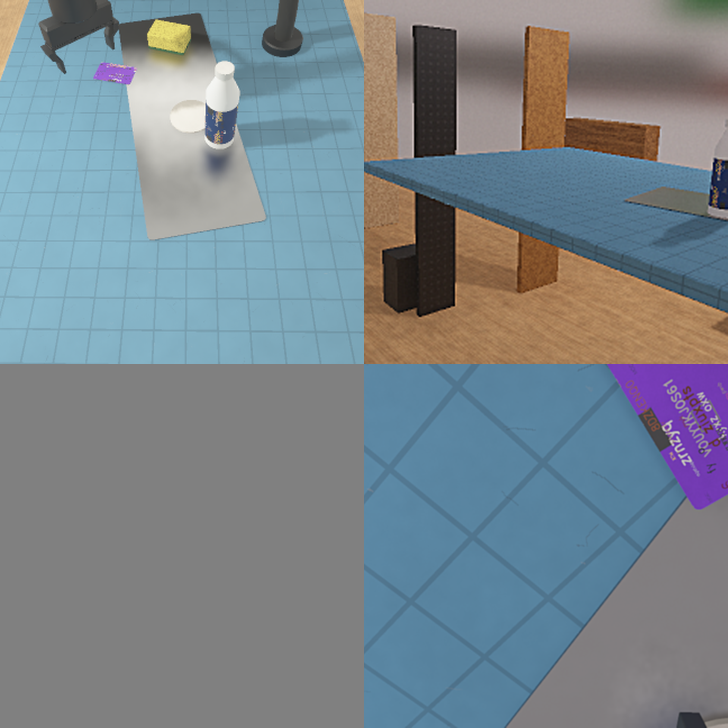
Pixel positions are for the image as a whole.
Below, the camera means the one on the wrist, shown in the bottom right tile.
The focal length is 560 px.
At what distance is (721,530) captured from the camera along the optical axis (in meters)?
0.250

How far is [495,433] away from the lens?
0.235 metres

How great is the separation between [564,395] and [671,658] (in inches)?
5.48

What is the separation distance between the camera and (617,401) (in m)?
0.229

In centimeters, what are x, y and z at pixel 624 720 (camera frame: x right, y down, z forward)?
(4.1, 9.2, 29.6)

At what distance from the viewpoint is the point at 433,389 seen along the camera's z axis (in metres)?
0.227

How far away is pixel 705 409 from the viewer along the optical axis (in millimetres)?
227

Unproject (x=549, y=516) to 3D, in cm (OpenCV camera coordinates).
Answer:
(0.1, -1.3, 25.0)

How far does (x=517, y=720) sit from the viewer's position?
0.976ft

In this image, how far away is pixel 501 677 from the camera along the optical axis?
0.946 ft

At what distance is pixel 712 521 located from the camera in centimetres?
24.8

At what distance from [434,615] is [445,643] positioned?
0.017 metres

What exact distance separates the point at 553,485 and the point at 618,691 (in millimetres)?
115

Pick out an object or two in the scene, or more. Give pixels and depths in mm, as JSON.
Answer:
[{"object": "card", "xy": [716, 421], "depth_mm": 229}]
